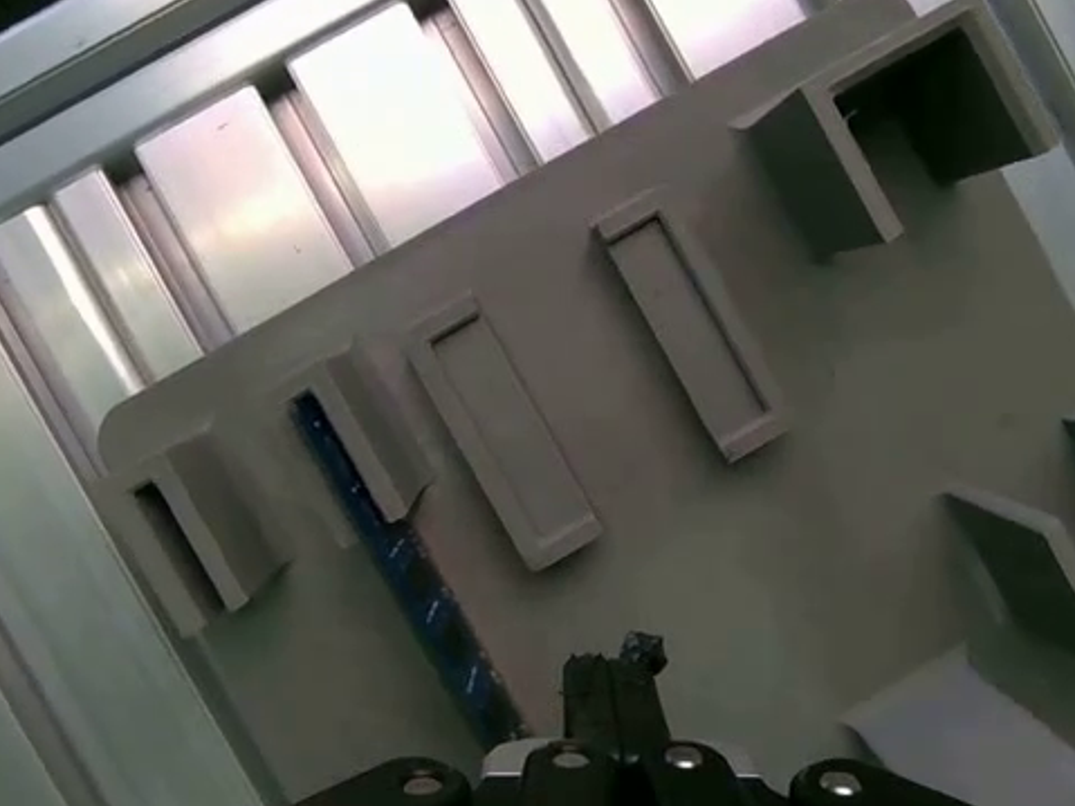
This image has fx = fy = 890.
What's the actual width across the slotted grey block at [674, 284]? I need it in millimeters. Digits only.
18

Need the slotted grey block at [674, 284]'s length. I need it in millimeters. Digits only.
58

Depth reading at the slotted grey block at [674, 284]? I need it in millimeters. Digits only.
189

